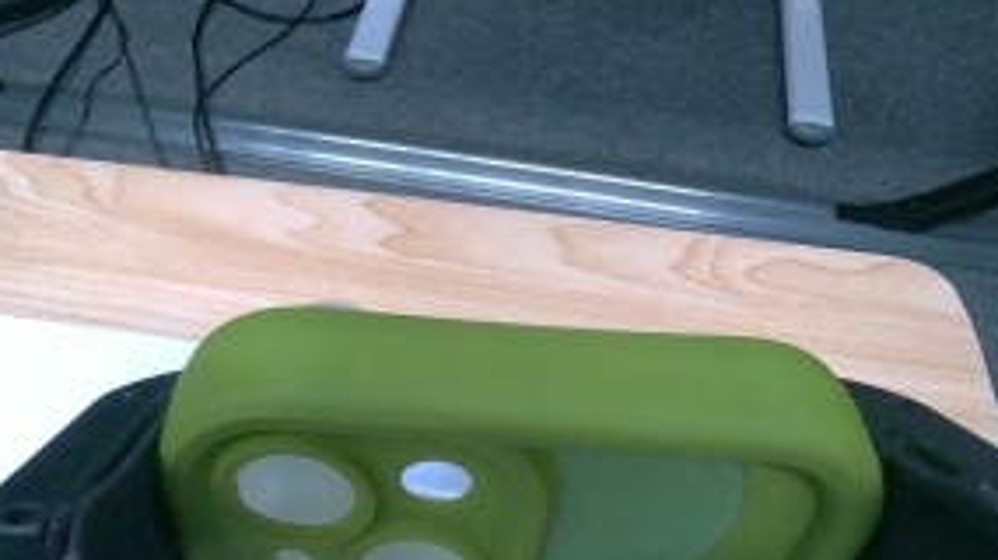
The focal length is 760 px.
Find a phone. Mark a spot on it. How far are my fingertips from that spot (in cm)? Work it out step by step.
Where the fingertips would meet: pixel (479, 421), depth: about 11.2 cm
Phone: pixel (527, 526), depth: about 7.7 cm
Forward = object depth - fingertip depth = 7.7 - 11.2 = -3.5 cm
Right of the fingertips: about 0.2 cm
Down from the fingertips: about 0.9 cm
Straight-line distance = sqrt(forward^2 + right^2 + down^2) = sqrt((-3.5)^2 + 0.2^2 + 0.9^2) = 3.6 cm
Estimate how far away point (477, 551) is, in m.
0.08
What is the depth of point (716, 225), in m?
1.16
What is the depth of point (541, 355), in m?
0.07
